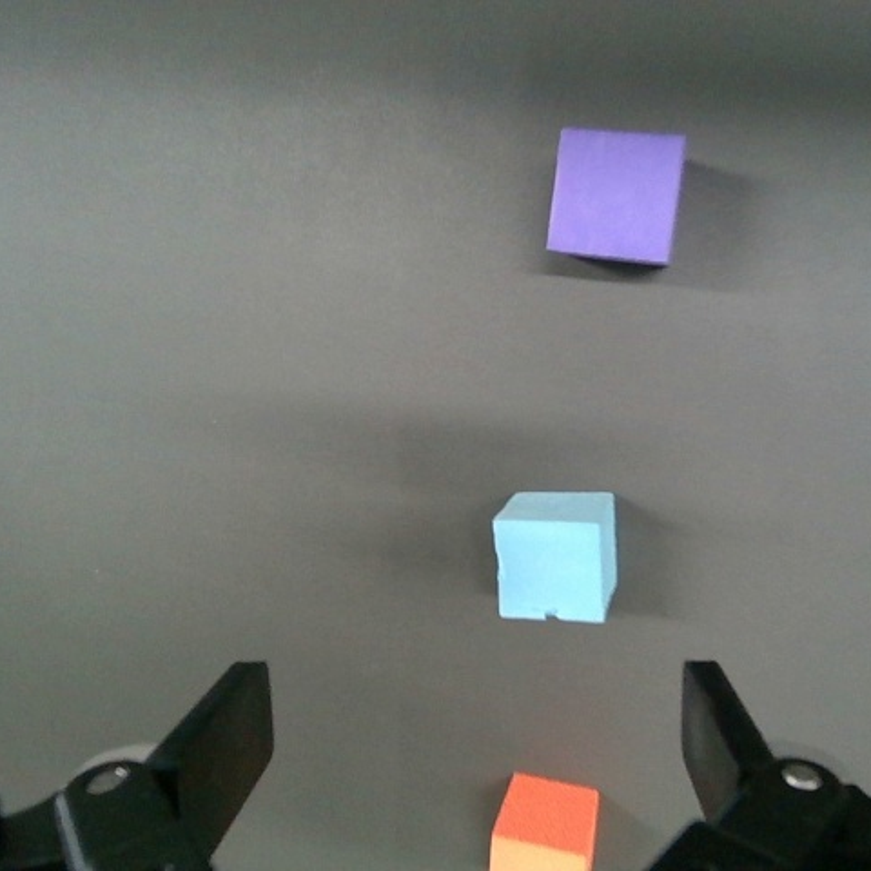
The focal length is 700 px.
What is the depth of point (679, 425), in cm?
41.9
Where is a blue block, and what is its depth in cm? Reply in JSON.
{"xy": [554, 557], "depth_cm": 38.3}
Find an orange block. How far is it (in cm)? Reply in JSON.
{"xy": [547, 826], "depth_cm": 44.4}
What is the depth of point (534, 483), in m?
0.448
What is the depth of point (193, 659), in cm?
54.2
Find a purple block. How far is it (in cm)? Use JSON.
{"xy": [616, 196], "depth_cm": 34.7}
